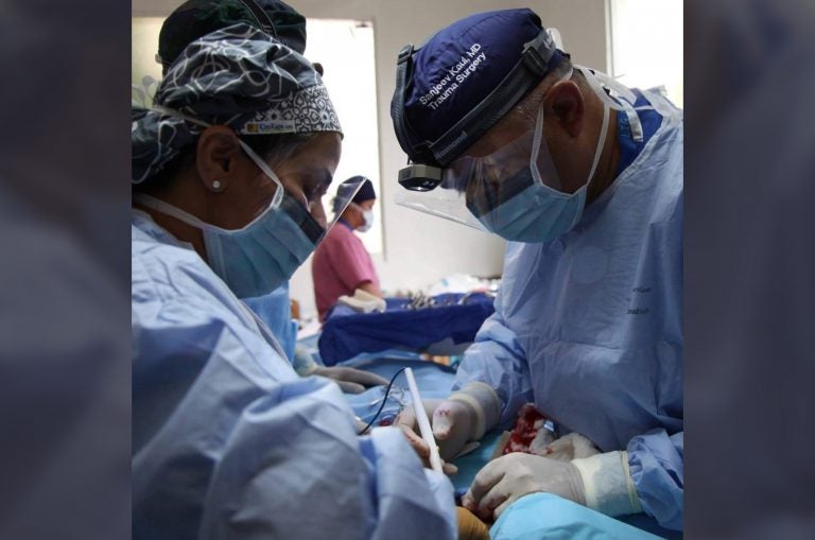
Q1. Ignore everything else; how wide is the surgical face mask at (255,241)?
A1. About 14.8 cm across.

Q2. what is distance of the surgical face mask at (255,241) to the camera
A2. I'd estimate 91.5 cm.

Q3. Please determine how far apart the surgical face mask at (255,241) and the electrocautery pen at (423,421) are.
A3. approx 27.4 cm

